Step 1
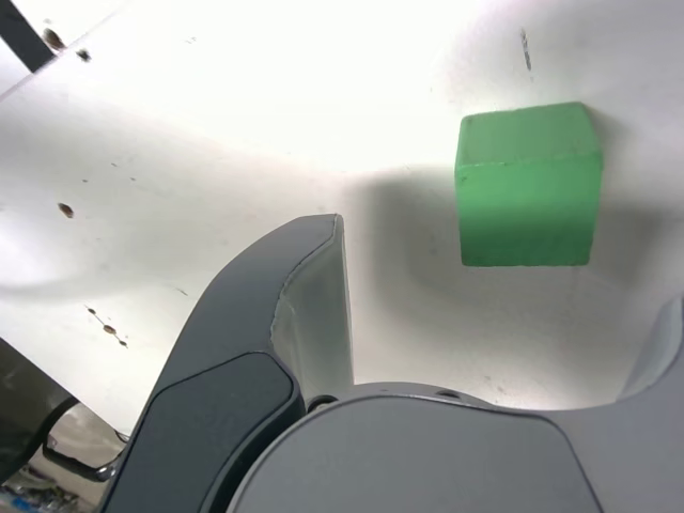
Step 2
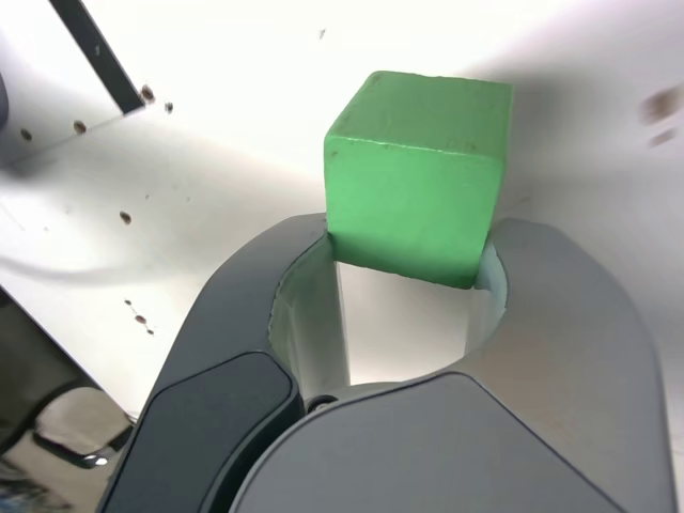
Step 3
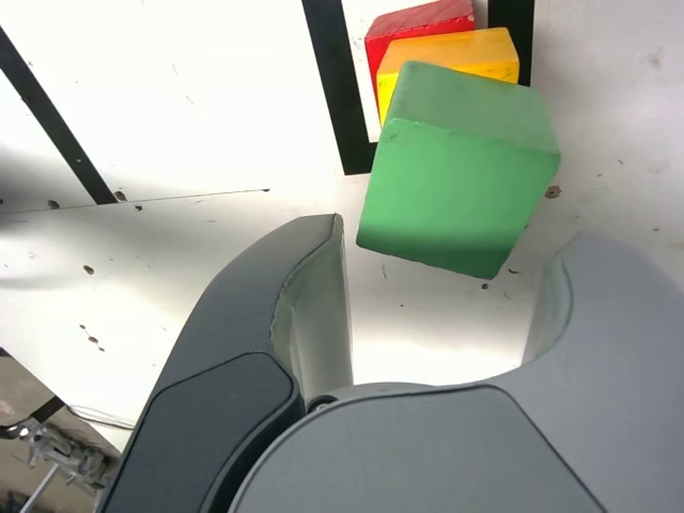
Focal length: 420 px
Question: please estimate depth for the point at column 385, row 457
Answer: 2.1 in

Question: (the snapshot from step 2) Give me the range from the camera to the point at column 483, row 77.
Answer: 7.2 in

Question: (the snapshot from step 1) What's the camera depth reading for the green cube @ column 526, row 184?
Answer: 4.8 in

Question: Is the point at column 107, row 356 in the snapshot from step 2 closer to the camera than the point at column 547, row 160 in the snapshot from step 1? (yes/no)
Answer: no

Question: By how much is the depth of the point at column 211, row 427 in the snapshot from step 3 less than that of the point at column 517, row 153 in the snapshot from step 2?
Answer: 5.2 in

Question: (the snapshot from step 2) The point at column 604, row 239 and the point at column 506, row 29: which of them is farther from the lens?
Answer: the point at column 604, row 239

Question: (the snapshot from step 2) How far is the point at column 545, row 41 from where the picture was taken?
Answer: 6.6 in

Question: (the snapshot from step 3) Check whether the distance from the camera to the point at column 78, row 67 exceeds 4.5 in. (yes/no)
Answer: yes

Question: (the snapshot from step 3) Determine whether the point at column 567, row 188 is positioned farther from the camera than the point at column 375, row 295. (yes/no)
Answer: no

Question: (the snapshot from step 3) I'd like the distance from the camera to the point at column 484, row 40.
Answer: 5.3 in

